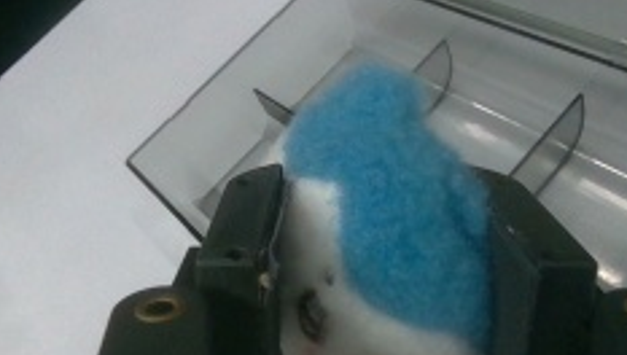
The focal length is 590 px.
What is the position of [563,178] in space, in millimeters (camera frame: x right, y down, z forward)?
(88, 0, 205)

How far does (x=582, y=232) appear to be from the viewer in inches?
7.56

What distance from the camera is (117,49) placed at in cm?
37.2

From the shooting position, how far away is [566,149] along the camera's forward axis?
202 mm

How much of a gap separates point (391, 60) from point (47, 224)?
194mm

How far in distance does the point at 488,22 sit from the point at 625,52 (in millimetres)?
47

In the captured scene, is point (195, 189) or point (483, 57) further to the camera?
point (195, 189)

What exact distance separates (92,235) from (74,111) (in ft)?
0.336

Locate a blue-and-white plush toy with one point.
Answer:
(394, 267)

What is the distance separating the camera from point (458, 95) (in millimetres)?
241

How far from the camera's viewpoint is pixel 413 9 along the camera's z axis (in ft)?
0.766

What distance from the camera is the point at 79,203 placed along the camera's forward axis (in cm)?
30.3

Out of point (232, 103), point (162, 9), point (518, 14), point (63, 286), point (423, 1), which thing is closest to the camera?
point (518, 14)

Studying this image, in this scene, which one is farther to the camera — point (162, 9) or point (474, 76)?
point (162, 9)

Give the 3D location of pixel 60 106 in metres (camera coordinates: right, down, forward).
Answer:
(-0.156, -0.044, 0.361)

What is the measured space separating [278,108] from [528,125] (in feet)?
0.325

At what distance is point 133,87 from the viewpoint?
0.341 m

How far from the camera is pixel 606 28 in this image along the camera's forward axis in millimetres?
205
